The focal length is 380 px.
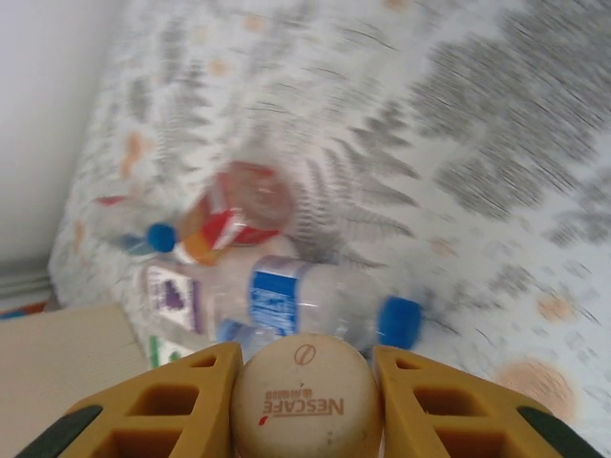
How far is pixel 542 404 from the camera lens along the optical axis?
202 millimetres

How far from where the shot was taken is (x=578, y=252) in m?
0.185

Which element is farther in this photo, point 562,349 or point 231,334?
point 231,334

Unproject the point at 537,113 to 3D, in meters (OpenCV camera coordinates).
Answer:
(0.118, -0.059, 0.190)

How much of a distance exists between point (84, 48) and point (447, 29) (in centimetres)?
51.6

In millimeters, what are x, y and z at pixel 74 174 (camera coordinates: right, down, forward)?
(-394, -92, 635)

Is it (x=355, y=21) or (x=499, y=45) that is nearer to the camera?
(x=499, y=45)

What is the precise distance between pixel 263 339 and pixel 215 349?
25.8 cm

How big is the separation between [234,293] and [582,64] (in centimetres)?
24.7

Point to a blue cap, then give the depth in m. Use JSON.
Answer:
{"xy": [399, 322], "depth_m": 0.218}

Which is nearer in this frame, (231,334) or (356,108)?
(356,108)

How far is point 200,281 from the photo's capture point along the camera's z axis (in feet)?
1.111

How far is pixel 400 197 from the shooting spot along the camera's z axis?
24.5 centimetres

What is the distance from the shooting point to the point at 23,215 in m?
0.725

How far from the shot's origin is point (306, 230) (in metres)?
0.302

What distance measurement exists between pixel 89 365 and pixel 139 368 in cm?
6.4

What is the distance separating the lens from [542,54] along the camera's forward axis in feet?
0.610

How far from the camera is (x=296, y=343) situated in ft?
0.280
